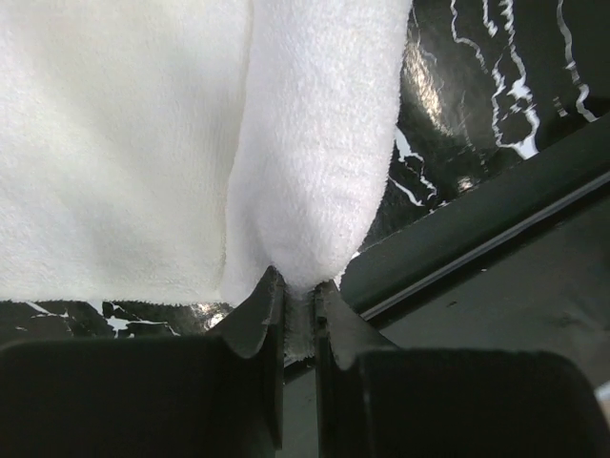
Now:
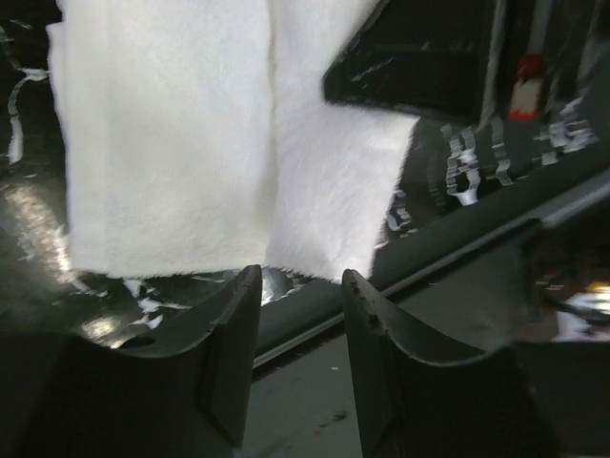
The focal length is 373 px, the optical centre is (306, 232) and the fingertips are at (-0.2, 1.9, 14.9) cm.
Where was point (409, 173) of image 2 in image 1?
[431, 127]
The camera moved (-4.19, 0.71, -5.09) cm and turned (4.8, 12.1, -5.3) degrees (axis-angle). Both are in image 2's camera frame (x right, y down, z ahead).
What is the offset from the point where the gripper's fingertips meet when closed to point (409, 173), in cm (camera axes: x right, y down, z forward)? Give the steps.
Match in image 1: (431, 127)
Lens distortion: small
Without the rotation = (431, 127) rotated by (-4.8, -12.1, 5.3) degrees = (354, 172)
Parallax in x = 354 - 409 = -55 px
Pixels from centre = 354 - 306 = 48 px
Depth = (focal length × move right - pixels from centre × move ahead) / parallax = (373 × (-4.19) - 48 × (-5.09)) / (-55) = (-1562.87 - (-244.32)) / (-55) = -1318.55 / (-55) = 24.0 cm
Right of the camera = (x - centre x) × depth / focal length = (409 - 306) × 24.0 / 373 = 6.6 cm
Down from the camera = (y - centre y) × depth / focal length = (173 - 232) × 24.0 / 373 = -3.8 cm
Offset = (right, down, depth) - fingertips = (6.6, -3.8, 24.0) - (-0.2, 1.9, 14.9) = (6.8, -5.7, 9.1) cm
Would closing now pinch that exact spot? no
